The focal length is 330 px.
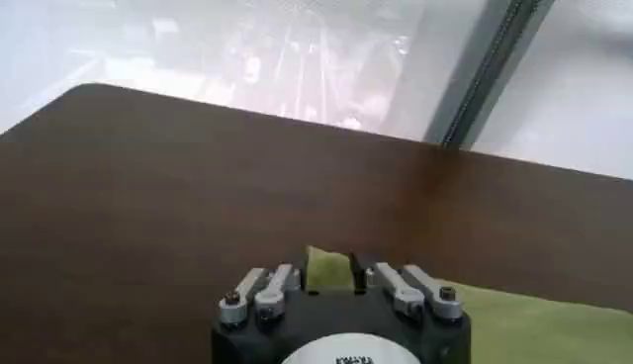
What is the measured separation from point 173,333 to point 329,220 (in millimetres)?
145

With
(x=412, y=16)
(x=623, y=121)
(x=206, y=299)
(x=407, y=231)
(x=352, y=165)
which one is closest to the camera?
(x=206, y=299)

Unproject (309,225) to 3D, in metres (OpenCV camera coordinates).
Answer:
(-0.004, 0.036, 0.274)

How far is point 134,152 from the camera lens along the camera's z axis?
1.021 ft

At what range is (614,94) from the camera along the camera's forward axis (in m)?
0.560

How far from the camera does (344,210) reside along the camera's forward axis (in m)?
0.295

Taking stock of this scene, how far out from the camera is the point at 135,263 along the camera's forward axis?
22.1 centimetres

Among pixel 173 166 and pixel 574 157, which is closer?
pixel 173 166

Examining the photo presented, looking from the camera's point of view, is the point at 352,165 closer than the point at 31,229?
No

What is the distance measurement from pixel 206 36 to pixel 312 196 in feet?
1.169

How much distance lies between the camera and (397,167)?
0.362 metres

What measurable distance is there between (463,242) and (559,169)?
241 millimetres

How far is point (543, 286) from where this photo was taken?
0.263 metres

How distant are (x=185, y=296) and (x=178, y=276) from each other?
1.7 cm

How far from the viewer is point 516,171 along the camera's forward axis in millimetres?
397

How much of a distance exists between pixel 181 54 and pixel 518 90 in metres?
0.576

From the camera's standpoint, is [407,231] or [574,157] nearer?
[407,231]

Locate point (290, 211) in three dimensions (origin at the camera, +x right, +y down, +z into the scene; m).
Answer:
(-0.021, 0.025, 0.283)

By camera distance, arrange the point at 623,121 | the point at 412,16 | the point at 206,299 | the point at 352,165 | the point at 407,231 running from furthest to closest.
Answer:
1. the point at 623,121
2. the point at 412,16
3. the point at 352,165
4. the point at 407,231
5. the point at 206,299

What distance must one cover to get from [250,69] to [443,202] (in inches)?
14.81

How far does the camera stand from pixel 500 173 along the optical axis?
0.387 meters

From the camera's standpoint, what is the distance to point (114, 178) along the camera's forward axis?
280mm

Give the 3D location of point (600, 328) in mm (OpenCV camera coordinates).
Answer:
(202, 103, 230)
